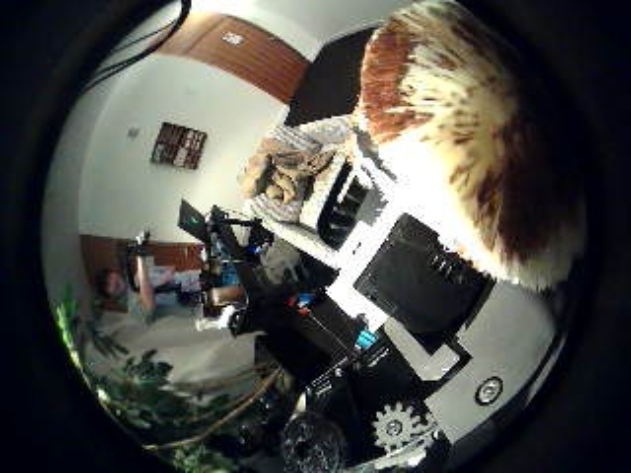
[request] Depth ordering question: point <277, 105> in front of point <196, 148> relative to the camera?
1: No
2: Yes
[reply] 1
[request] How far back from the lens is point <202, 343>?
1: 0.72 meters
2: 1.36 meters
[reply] 2
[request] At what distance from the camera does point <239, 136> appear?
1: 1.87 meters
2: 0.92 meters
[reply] 1
